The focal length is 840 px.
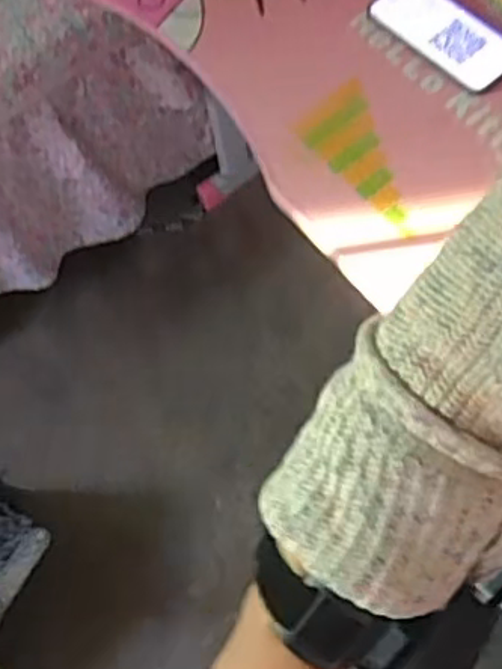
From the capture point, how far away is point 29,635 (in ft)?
3.971

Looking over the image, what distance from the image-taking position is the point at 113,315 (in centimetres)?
141.8

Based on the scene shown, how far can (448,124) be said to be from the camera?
2.666 feet

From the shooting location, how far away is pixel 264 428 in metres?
1.352

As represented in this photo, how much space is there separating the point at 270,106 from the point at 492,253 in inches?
23.26

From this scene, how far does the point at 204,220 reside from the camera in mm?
1517

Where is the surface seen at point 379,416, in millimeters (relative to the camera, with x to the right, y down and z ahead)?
(48, 31, 319)

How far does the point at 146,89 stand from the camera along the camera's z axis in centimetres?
125.6

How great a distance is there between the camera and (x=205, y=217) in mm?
1522

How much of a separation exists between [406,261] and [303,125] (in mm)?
176

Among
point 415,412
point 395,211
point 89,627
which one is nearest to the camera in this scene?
point 415,412

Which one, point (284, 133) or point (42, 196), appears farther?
point (42, 196)

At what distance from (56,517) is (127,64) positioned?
68.4 cm

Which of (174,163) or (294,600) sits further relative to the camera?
(174,163)

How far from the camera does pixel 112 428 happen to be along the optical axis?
4.435ft

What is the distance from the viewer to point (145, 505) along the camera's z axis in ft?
4.270

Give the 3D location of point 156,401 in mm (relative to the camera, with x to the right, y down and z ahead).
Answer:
(-152, 107, 1368)

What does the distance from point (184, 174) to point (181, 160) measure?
36 millimetres

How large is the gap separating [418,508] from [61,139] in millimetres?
1031

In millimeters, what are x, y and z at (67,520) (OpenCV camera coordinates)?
(-276, 278, 1296)

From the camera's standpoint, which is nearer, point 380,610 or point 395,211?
point 380,610

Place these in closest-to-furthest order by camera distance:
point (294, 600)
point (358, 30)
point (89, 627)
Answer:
point (294, 600) < point (358, 30) < point (89, 627)

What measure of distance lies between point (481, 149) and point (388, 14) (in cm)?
18.6
